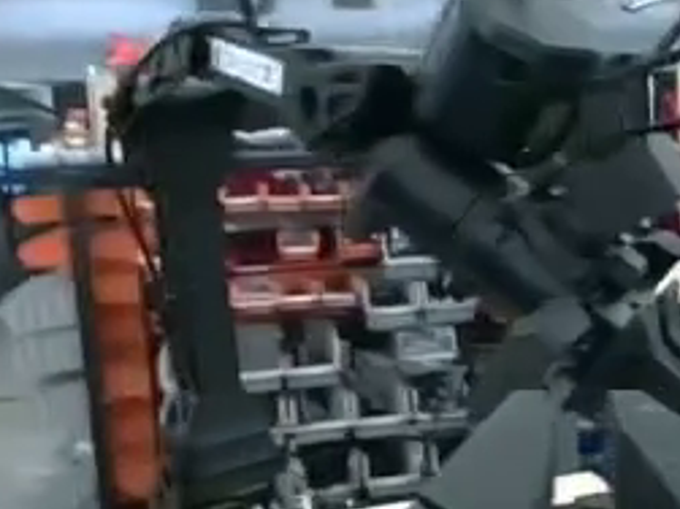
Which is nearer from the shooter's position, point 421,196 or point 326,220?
point 421,196

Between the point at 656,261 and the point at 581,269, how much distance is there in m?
0.051

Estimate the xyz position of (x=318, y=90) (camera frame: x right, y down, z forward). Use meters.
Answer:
(-0.009, -0.078, 0.430)

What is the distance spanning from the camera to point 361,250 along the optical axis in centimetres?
235.0

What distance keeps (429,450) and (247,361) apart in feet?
1.781

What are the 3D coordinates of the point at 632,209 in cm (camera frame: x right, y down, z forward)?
(12.6, -1.9, 36.6)

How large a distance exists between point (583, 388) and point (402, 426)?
2.024 metres

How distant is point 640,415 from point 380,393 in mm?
2383

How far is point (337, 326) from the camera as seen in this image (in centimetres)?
238.8

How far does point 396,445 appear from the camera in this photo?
2369mm

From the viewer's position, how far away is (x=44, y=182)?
2.627 m

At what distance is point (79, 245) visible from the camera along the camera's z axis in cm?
260.3

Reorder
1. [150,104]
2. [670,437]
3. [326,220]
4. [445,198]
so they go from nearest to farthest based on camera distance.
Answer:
[670,437]
[445,198]
[150,104]
[326,220]

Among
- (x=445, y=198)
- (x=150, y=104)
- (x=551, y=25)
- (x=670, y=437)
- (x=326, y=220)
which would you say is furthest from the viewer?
(x=326, y=220)

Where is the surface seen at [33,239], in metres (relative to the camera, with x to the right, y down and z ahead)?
(-0.866, -0.041, 2.726)

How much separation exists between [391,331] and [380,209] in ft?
6.389

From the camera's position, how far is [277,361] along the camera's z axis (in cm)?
240.4

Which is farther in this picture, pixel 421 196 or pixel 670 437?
pixel 421 196

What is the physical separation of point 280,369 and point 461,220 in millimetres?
1990

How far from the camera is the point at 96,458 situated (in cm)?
270.3

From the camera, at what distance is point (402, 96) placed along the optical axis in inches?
15.98

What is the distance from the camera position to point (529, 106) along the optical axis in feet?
1.197

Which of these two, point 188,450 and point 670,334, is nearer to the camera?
point 670,334
